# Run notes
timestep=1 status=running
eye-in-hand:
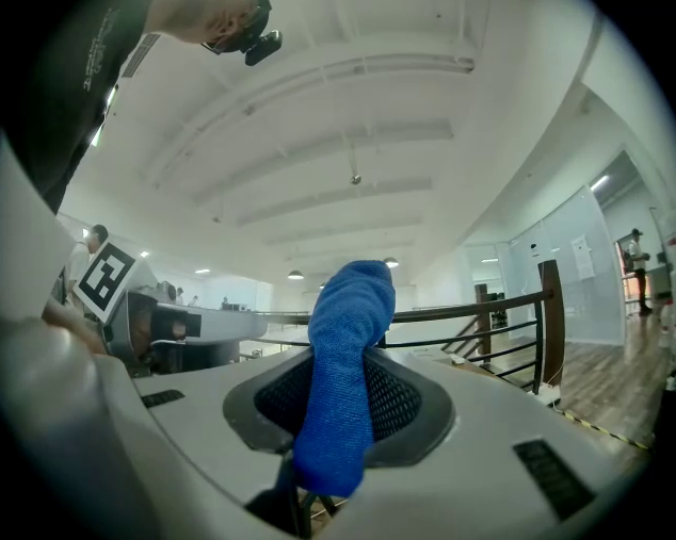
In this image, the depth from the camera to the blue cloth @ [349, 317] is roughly 0.1 m.
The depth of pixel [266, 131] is 1.9 m.
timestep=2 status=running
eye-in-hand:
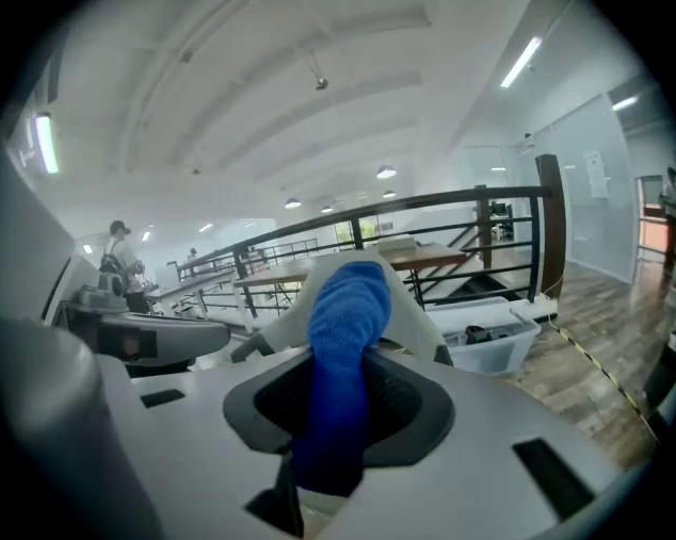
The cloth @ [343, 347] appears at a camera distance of 0.1 m.
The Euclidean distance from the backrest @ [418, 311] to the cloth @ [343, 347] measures 0.3 m.
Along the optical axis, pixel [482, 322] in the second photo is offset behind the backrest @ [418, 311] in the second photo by 0.5 m.
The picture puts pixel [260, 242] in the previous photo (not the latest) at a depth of 5.1 m.
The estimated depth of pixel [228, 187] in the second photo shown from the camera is 4.0 m.
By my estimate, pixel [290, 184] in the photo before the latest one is 3.1 m from the camera.
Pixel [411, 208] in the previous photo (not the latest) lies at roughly 3.8 m from the camera.
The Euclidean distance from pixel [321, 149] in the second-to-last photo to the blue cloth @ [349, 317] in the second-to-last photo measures 3.0 m.
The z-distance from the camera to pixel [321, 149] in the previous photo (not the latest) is 2.3 m.
